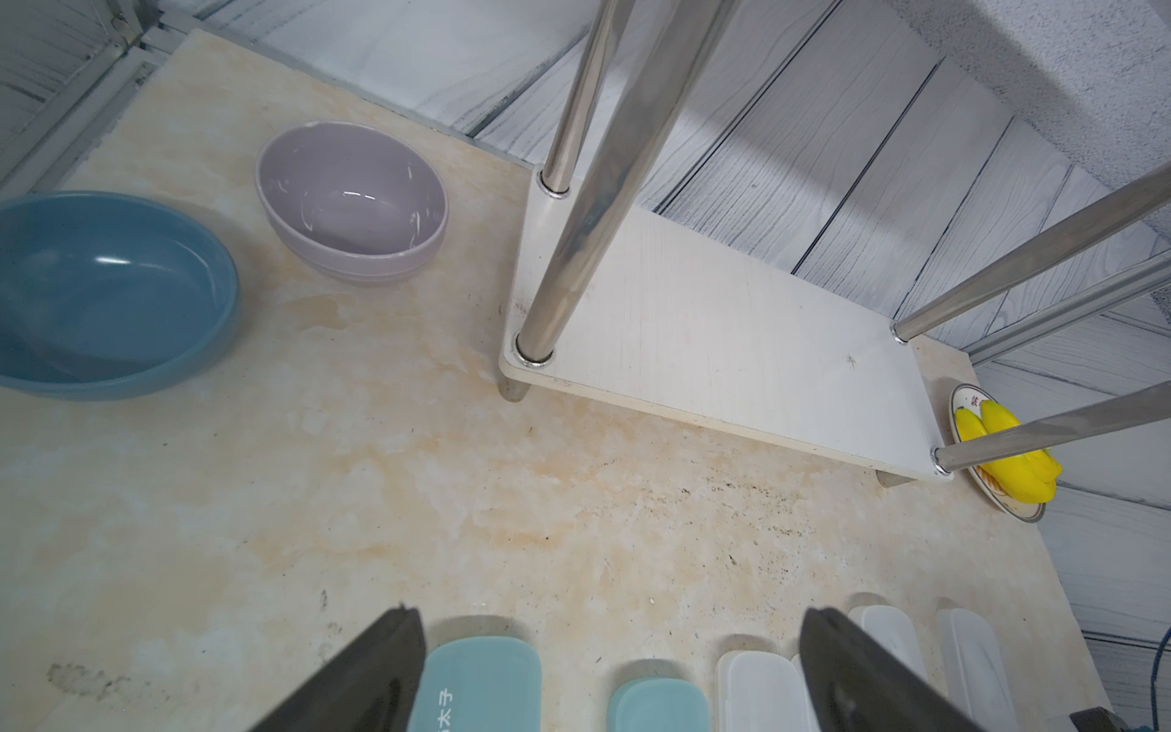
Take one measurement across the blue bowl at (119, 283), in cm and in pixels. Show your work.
Real size ~ 11.6 cm
Edges: (119, 194), (119, 398)
Size in the image = 398 - 194 = 204 px
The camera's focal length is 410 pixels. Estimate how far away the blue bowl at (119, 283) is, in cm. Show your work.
Distance from the camera = focal length * real size / size in the image = 410 * 11.6 / 204 = 23.3 cm
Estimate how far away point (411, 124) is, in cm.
39.3
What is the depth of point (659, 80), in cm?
13.8
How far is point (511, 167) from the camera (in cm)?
43.0
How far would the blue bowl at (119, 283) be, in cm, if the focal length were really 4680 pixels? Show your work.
Distance from the camera = focal length * real size / size in the image = 4680 * 11.6 / 204 = 266.1 cm
